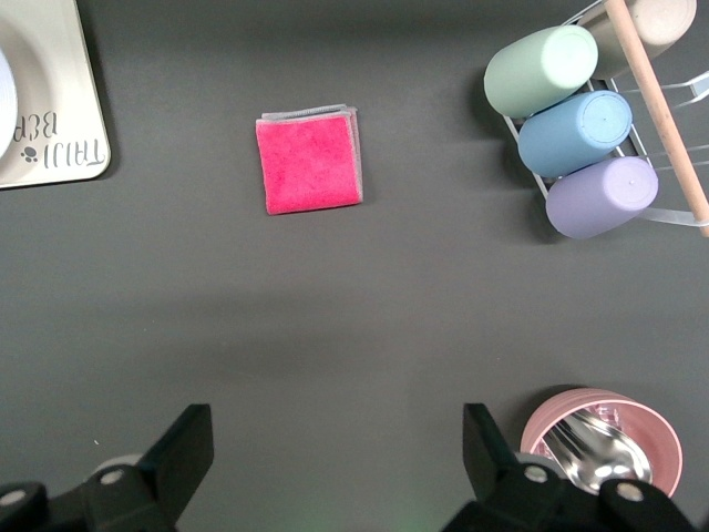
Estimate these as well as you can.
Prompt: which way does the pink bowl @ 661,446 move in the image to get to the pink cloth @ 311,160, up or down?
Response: Up.

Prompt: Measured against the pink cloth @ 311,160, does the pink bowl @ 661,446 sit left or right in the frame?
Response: Right.

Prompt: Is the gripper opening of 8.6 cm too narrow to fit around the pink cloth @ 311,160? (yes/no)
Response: Yes.

